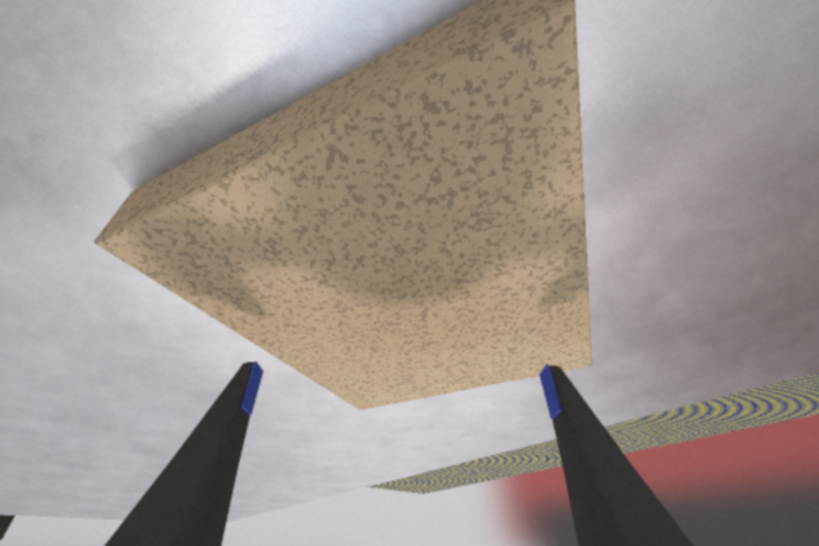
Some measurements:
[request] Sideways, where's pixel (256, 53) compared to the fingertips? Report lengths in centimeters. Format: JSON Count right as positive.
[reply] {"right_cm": -4.0}
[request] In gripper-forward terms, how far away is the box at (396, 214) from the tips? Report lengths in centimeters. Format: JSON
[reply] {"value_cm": 2.1}
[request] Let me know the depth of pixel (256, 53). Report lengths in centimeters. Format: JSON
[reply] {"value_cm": 9.2}
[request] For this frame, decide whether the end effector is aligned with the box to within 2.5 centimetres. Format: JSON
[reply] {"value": false}
